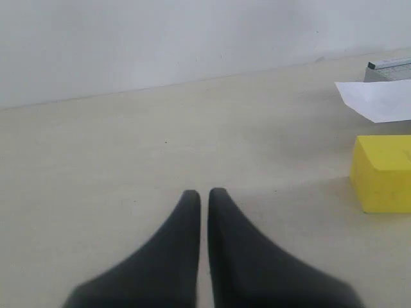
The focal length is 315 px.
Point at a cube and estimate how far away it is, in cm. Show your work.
Location: (382, 172)
Endpoints: (380, 135), (380, 212)
Size in pixels = 212 − 135 = 77 px
Actual size ≈ 8.3 cm
Distance = focal length × actual size ÷ size in pixels = 315 × 8.3 ÷ 77 = 34.0 cm
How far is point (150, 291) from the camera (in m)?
0.053
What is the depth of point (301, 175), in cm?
40.3
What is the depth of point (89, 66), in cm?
65.3
